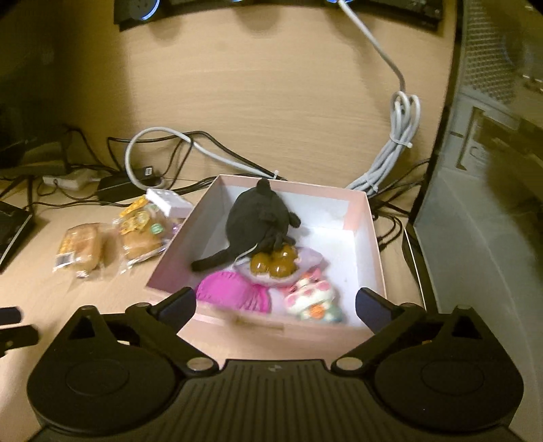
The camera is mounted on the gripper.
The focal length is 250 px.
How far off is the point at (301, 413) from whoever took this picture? 1.6 inches
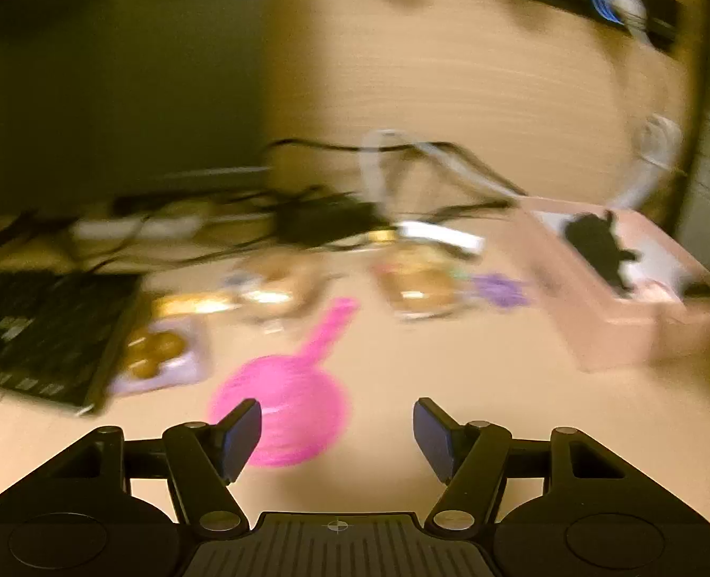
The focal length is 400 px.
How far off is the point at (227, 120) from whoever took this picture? 11.3 inches
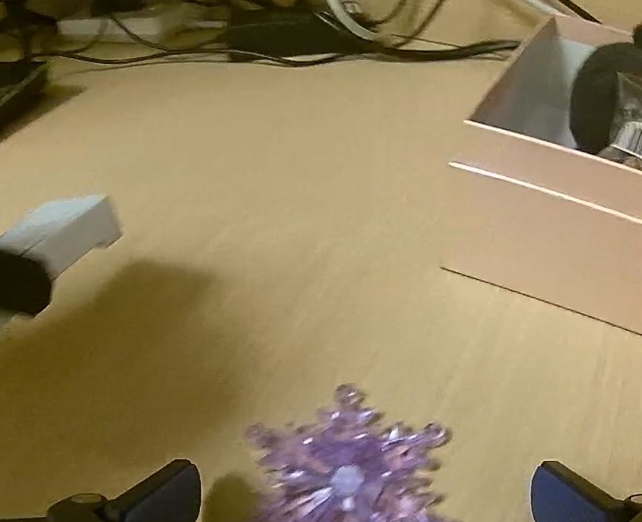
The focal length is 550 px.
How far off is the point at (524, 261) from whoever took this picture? 8.0 inches
